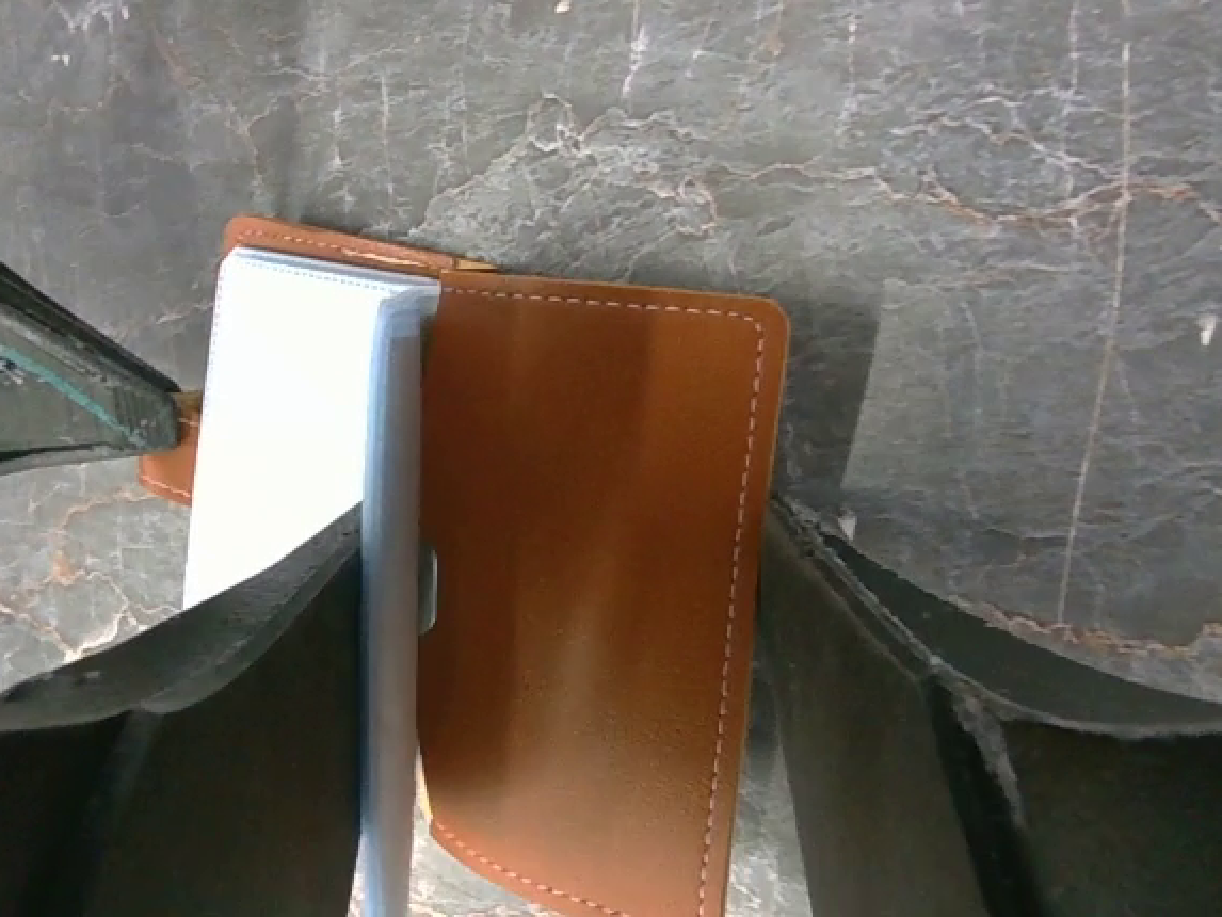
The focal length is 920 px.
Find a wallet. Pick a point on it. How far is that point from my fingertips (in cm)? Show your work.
Where the fingertips would meet: at (576, 512), depth ≈ 15.0 cm
Wallet: at (600, 384), depth ≈ 14.3 cm
Forward = object depth - fingertip depth = 14.3 - 15.0 = -0.7 cm
Right of the fingertips ≈ 0.4 cm
Down from the fingertips ≈ -2.0 cm
Total distance = sqrt(forward^2 + right^2 + down^2) = sqrt((-0.7)^2 + 0.4^2 + (-2.0)^2) = 2.2 cm
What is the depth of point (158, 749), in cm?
6.4
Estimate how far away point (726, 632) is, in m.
0.138
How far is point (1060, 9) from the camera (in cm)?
13.0
